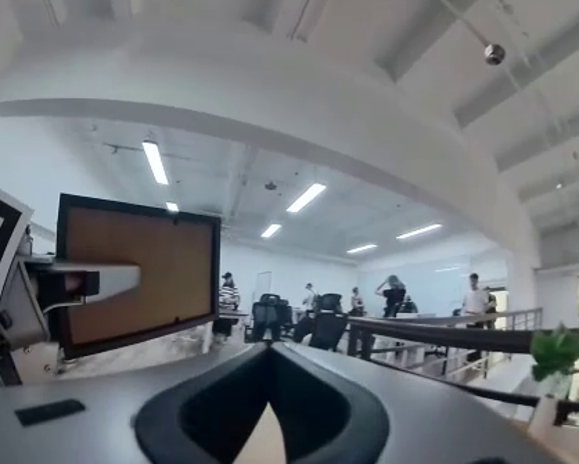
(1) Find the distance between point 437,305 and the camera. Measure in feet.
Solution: 13.8 feet
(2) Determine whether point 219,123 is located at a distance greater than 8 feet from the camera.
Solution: no
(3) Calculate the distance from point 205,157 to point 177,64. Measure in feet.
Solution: 7.1 feet
